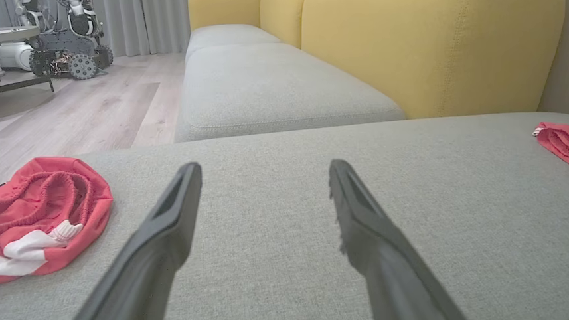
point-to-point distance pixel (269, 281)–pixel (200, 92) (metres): 0.70
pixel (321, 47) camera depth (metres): 1.43
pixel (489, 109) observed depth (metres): 0.80
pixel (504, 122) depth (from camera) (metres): 0.61
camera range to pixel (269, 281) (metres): 0.28
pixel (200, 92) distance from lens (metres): 0.88
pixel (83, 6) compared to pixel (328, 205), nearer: pixel (328, 205)
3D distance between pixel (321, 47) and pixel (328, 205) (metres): 1.20
